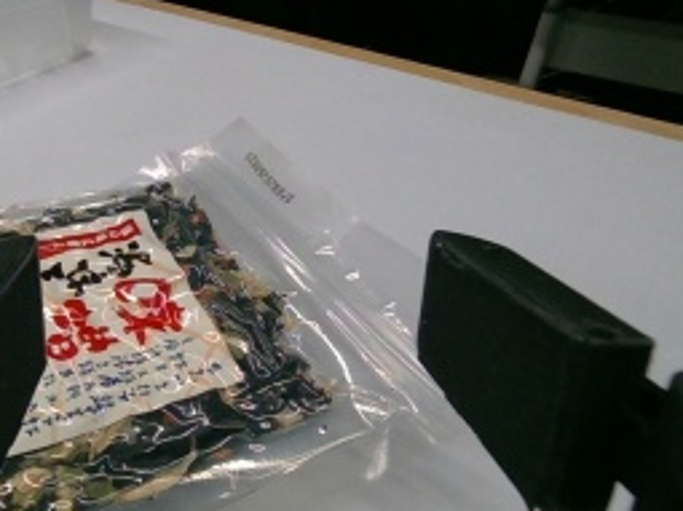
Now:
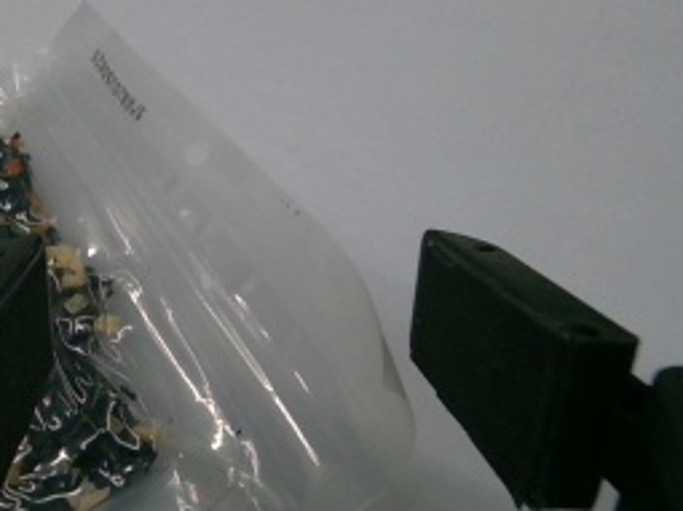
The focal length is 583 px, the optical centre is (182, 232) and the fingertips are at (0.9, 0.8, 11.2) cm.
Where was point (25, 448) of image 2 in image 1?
[245, 384]
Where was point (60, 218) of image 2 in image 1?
[236, 254]
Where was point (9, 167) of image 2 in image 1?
[194, 216]
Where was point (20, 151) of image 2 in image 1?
[197, 208]
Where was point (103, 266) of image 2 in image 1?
[275, 287]
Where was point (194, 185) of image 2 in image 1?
[341, 248]
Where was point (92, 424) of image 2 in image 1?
[287, 375]
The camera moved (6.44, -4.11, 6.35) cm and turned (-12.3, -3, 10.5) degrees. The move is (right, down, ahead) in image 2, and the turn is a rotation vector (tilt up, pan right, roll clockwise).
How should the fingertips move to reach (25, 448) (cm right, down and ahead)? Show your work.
In image 1: (245, 384)
Lens distortion: small
Corrected for the turn = (245, 384) rotated by (12.3, 3, -10.5) degrees = (289, 241)
Parallax in x = 289 - 25 = 264 px
Pixels from centre = 289 - 182 = 107 px
Depth = (focal length * move right - pixels from centre * move ahead) / parallax = (583 * 6.44 - 107 * 6.35) / 264 = (3754.52 - 679.45) / 264 = 3075.07 / 264 = 11.6 cm
Right of the camera = (x - centre x) * depth / focal length = (25 - 182) * 11.6 / 583 = -3.1 cm
Down from the camera = (y - centre y) * depth / focal length = (448 - 232) * 11.6 / 583 = 4.3 cm
From the fingertips = (right, down, depth) - fingertips = (-3.1, 4.3, 11.6) - (0.9, 0.8, 11.2) = (-4.0, 3.5, 0.4) cm
Between the fingers? no
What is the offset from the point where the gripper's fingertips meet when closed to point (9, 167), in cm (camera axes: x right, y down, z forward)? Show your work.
In image 1: (194, 216)
Lens distortion: small
Corrected for the turn = (194, 216) rotated by (12.3, 3, -10.5) degrees = (210, 84)
Parallax in x = 210 - 9 = 201 px
Pixels from centre = 210 - 182 = 28 px
Depth = (focal length * move right - pixels from centre * move ahead) / parallax = (583 * 6.44 - 28 * 6.35) / 201 = (3754.52 - 177.8) / 201 = 3576.72 / 201 = 17.8 cm
Right of the camera = (x - centre x) * depth / focal length = (9 - 182) * 17.8 / 583 = -5.3 cm
Down from the camera = (y - centre y) * depth / focal length = (167 - 232) * 17.8 / 583 = -2.0 cm
From the fingertips = (right, down, depth) - fingertips = (-5.3, -2.0, 17.8) - (0.9, 0.8, 11.2) = (-6.2, -2.8, 6.6) cm
Between the fingers? no
